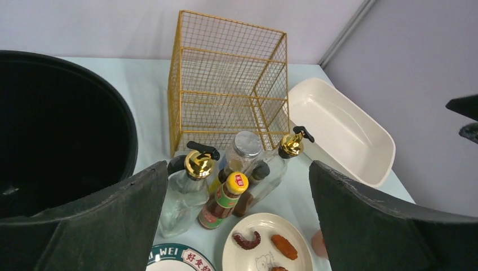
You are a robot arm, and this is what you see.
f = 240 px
**On which side of the gripper does the gold pourer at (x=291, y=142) appear in the picture, right or left?**
Right

**Would the bottle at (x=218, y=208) need to be moved right to sit directly in line with the unmoving gripper? (Y/N)**
Y

**Relative to the bottle at (x=218, y=208), where is the cap at (x=238, y=182) along the camera's left/right, up/down and forward/back axes?**
3.4cm right, 5.4cm up, 4.6cm back

**From the gold pourer, which vertical direction in the image leads to the bottle? Say up or down.**
Down

